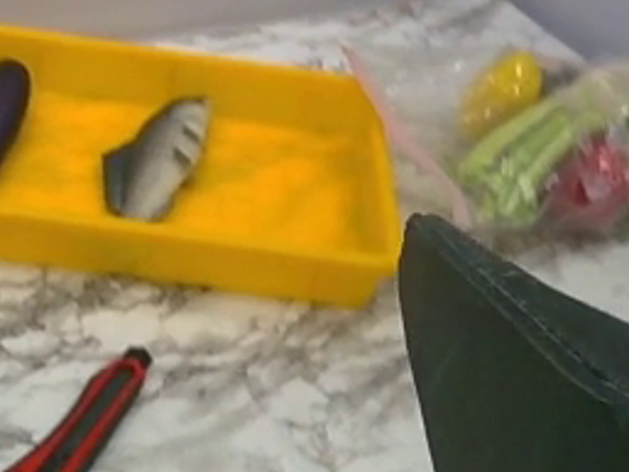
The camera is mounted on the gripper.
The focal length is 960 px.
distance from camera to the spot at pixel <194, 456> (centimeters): 63.2
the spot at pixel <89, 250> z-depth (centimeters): 70.2
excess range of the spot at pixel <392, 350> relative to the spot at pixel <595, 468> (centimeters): 65.3
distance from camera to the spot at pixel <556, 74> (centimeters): 89.7
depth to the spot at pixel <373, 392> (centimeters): 70.5
